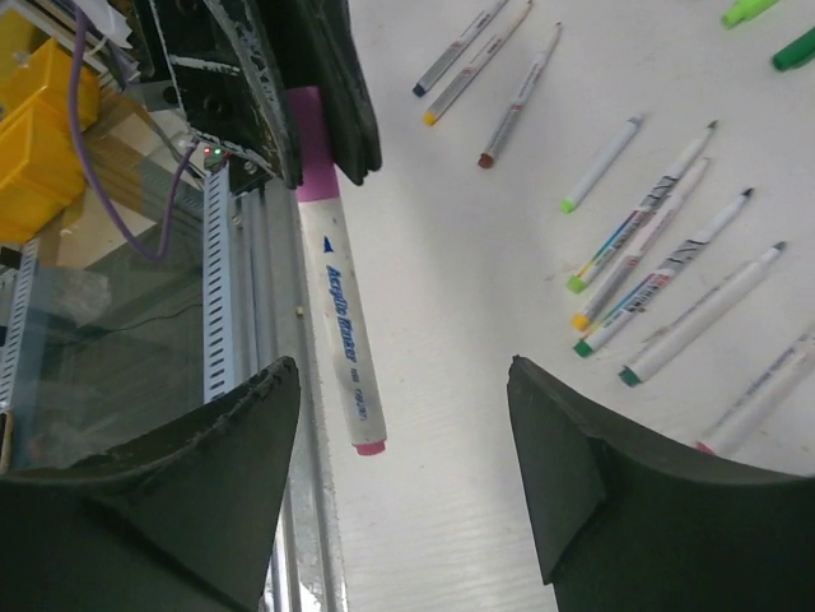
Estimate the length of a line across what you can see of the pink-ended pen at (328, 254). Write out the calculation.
Actual size ≈ 11.7 cm
Edge pixels: (296, 90), (369, 454)
Apparent size = √((369 - 296)² + (454 - 90)²) = 371 px
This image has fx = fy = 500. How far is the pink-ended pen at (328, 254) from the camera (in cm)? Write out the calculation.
Depth = focal length · actual size / apparent size = 500 · 11.7 / 371 = 15.8 cm
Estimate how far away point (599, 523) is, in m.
0.08
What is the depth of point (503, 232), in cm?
35.1
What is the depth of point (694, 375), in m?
0.27
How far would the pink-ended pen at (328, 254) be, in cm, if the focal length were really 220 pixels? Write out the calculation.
Depth = focal length · actual size / apparent size = 220 · 11.7 / 371 = 6.9 cm
